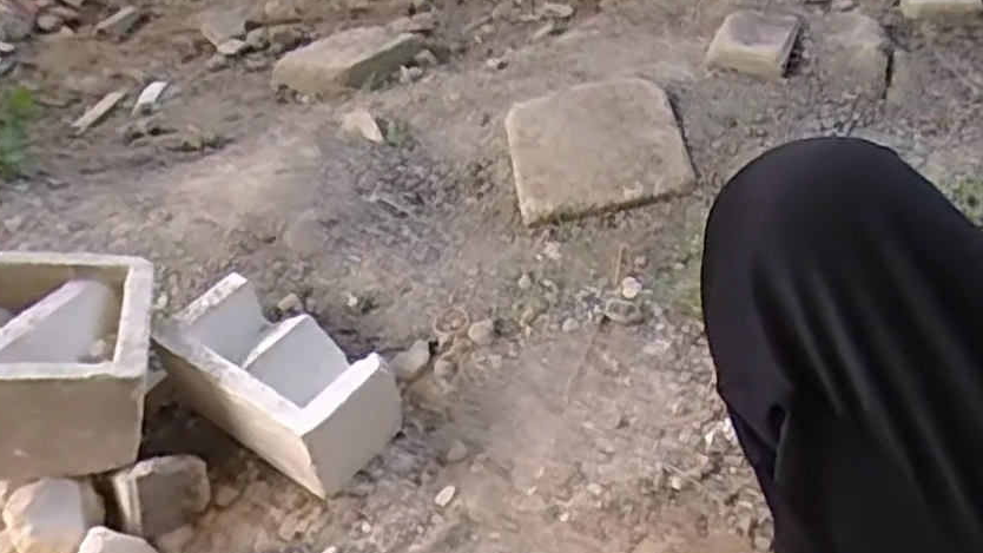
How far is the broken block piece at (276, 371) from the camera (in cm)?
80.8
